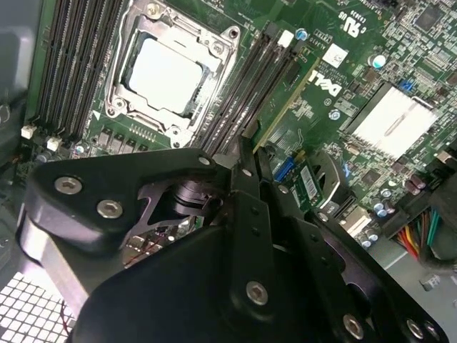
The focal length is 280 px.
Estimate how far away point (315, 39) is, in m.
0.185
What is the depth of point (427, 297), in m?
0.207
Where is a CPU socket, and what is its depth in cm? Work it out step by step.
Location: (172, 64)
Endpoints: (150, 128), (186, 16)
Apparent span = √((186 − 150)² + (128 − 16)²) = 118 px
Actual span ≈ 8.3 cm
Depth = focal length × actual span ÷ apparent span = 280 × 8.3 ÷ 118 = 19.7 cm
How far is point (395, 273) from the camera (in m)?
0.238
